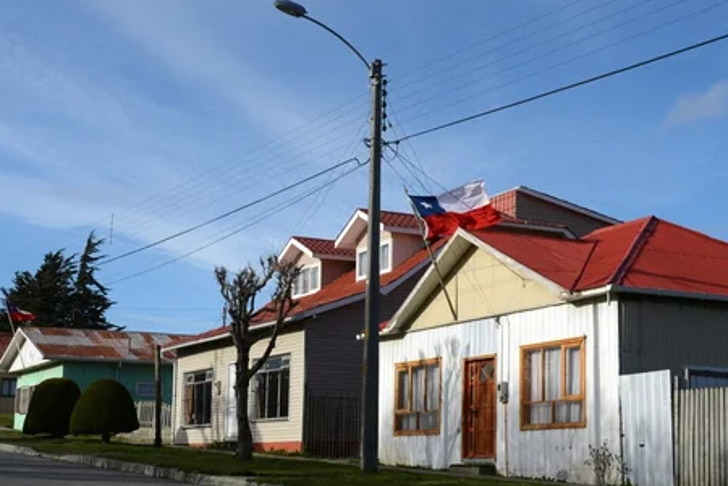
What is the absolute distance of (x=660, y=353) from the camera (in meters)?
21.2

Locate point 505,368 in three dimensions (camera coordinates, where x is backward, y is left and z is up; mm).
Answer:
(-23985, -2758, -2442)

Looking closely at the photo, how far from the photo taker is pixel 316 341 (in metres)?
33.1

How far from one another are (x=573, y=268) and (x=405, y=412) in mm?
6299

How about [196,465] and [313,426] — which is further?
[313,426]

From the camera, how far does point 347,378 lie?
33.6 m

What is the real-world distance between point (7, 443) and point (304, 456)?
9.86 m

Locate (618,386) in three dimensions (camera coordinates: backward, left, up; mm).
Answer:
(-20714, -4286, -2408)

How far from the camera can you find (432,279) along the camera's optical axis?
2675 cm

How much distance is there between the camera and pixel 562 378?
73.4ft

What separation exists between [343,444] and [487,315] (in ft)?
30.2

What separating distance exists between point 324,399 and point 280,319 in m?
7.28

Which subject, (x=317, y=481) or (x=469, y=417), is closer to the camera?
(x=317, y=481)

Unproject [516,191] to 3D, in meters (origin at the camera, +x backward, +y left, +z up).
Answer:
(-34.25, -4.27, 1.42)

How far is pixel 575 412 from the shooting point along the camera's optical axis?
71.8 feet

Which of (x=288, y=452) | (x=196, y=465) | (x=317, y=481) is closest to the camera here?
(x=317, y=481)

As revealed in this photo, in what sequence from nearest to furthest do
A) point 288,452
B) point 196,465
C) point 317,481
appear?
point 317,481 → point 196,465 → point 288,452

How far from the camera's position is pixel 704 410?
1884cm

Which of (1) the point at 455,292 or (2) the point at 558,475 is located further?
(1) the point at 455,292

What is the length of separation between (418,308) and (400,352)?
3.97ft

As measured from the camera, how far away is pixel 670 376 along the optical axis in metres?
19.5

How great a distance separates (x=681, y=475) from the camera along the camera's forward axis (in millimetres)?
19111

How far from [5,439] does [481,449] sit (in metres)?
18.8
